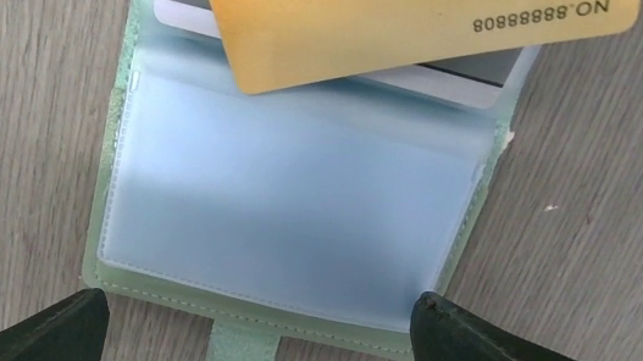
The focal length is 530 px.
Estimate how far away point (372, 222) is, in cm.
13.7
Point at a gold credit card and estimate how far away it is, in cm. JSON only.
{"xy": [413, 0], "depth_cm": 11.0}
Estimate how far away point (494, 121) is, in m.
0.129
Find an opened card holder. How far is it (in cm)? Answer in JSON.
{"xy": [290, 220], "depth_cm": 13.7}
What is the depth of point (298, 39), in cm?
11.8
